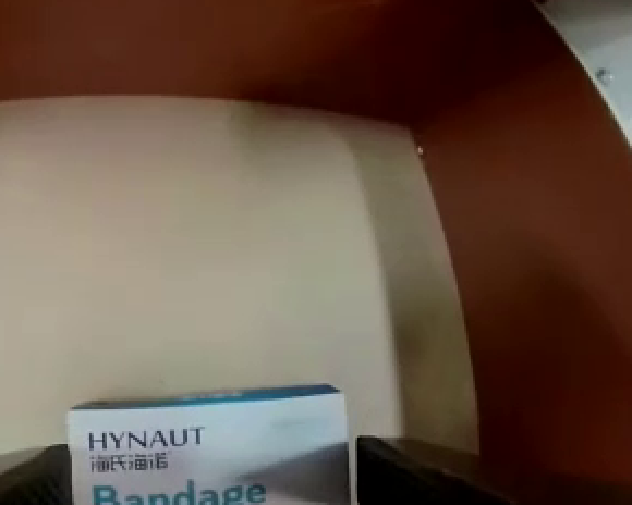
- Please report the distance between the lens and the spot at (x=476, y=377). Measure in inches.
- Approximately 6.3 in.
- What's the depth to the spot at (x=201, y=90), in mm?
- Approximately 139 mm.
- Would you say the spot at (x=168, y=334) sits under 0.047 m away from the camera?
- No.
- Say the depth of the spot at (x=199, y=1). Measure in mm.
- Approximately 103 mm.
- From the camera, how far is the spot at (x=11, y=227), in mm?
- Approximately 90 mm.
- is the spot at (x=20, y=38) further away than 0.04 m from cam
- Yes.
